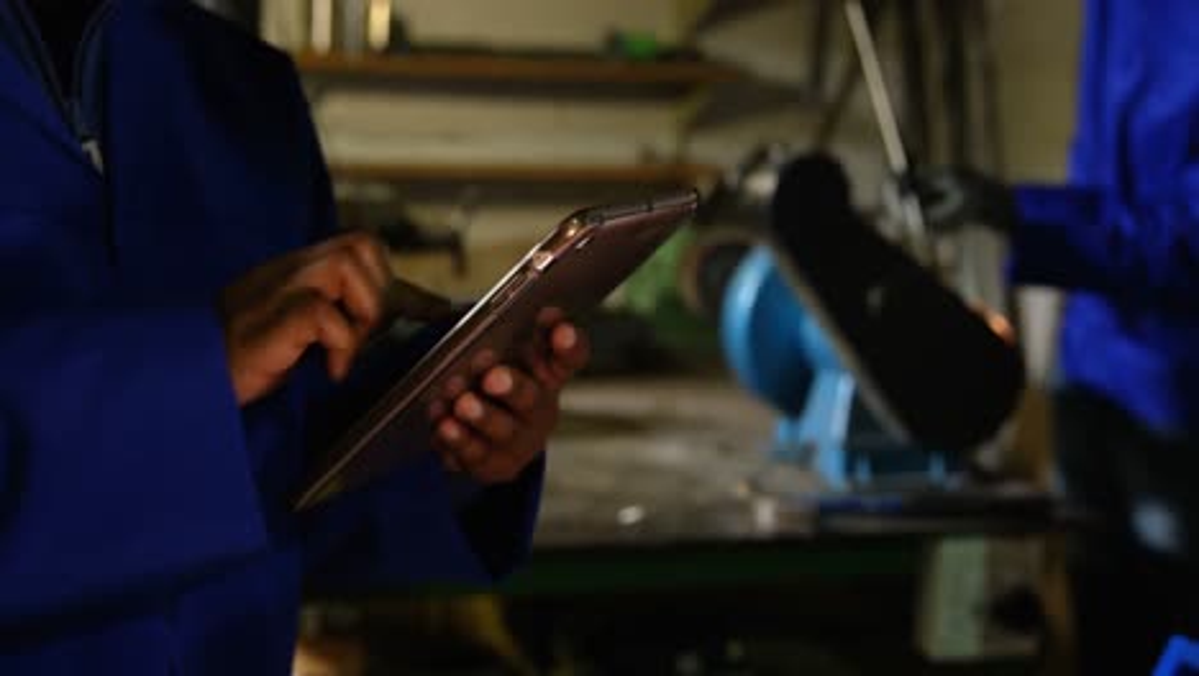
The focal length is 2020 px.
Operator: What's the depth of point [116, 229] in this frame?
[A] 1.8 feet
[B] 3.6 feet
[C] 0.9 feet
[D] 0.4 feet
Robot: B
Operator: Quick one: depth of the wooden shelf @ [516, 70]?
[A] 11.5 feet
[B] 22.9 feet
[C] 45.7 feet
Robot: A
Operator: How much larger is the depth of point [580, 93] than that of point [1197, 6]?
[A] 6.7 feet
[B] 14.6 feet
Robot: A
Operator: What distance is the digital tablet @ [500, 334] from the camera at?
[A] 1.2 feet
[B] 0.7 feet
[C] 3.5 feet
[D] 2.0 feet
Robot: C
